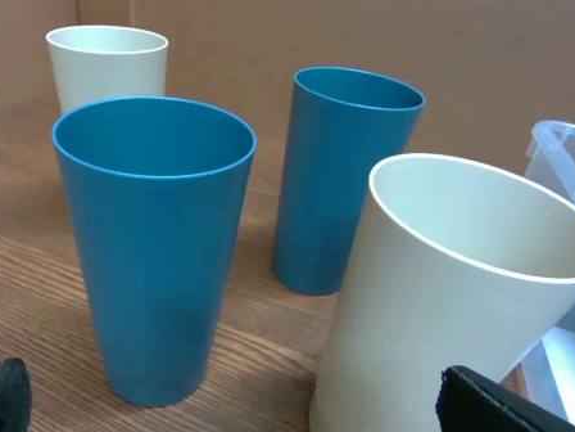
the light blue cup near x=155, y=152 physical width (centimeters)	7.4
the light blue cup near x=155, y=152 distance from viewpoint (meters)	0.236
